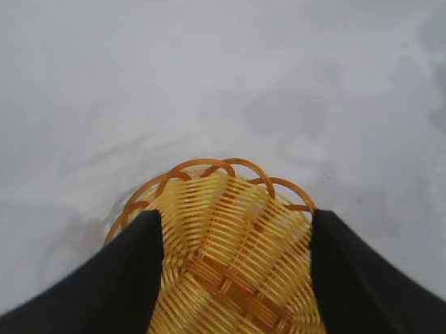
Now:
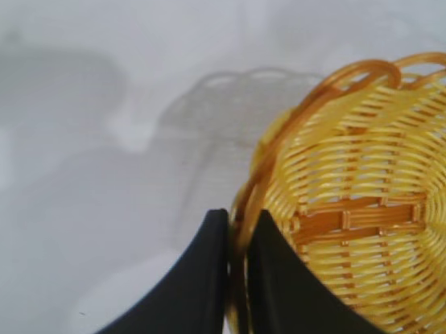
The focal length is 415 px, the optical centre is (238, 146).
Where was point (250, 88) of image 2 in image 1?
hidden
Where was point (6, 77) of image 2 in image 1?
[14, 140]
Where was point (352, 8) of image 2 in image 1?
[311, 116]
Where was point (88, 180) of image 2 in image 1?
[68, 242]
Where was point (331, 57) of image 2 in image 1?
[295, 153]
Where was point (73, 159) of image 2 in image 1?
[58, 220]
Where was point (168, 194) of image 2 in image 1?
hidden
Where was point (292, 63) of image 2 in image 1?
[263, 155]
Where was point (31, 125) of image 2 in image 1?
[26, 185]
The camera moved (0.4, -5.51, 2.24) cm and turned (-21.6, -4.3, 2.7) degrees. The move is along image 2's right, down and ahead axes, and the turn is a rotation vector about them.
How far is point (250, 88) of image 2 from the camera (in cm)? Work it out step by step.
Same point in image 1: hidden, so can't triangulate
Depth by eye: about 25.6 cm
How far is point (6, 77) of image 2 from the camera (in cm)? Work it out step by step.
Same point in image 1: (14, 140)
Lens distortion: small
With the camera's turn undone = (14, 140) rotated by (21.6, 4.3, -2.7) degrees = (34, -11)
Parallax in y = -11 - 77 = -88 px
Pixels from centre = -11 - 146 = -157 px
Depth = (focal length * move down - pixels from centre * move ahead) / parallax = (415 * (-5.51) - (-157) * 2.24) / (-88) = (-2286.65 - (-351.68)) / (-88) = -1934.97 / (-88) = 22.0 cm
